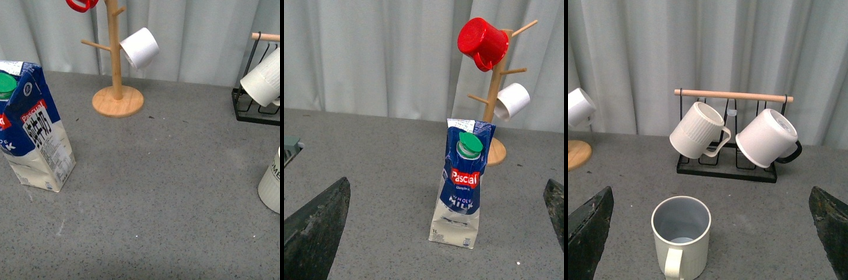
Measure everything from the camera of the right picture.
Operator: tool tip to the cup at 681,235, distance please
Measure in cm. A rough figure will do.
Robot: 33 cm
